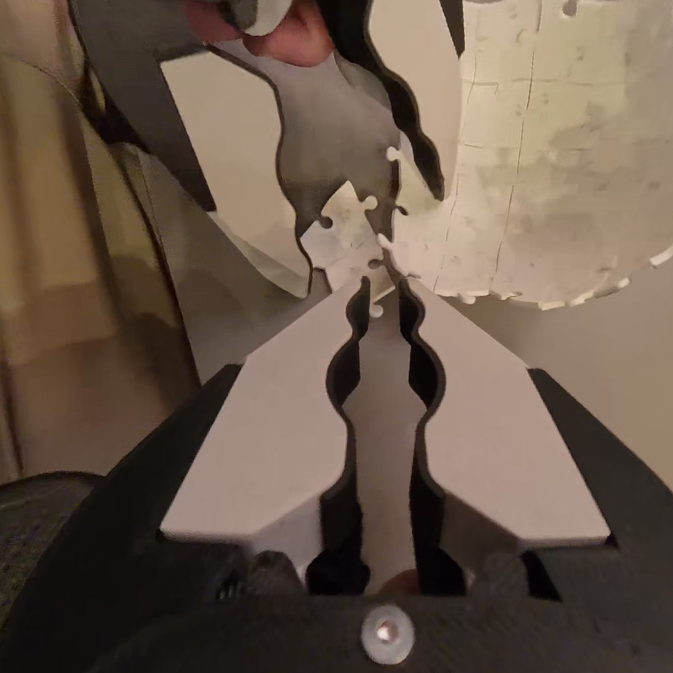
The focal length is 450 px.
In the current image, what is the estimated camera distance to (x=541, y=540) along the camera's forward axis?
0.061m

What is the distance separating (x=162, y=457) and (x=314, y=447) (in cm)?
2.5

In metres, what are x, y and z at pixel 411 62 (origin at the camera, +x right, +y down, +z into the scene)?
(0.025, -0.088, 0.139)

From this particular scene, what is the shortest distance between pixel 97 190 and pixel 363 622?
0.207 m

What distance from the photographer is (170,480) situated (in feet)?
0.245

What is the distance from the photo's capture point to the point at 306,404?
0.286 feet

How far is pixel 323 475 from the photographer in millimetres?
73

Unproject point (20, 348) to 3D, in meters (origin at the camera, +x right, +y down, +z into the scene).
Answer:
(-0.114, 0.004, 0.181)

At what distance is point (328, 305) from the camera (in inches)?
4.59

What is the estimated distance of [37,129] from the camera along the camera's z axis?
8.10 inches

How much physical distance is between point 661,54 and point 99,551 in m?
0.199

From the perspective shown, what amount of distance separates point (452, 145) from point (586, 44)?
0.202ft

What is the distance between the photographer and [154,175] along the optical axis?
201 mm

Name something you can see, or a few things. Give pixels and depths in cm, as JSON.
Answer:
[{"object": "grey table", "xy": [661, 428], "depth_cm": 17.5}]

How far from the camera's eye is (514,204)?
18.2 centimetres
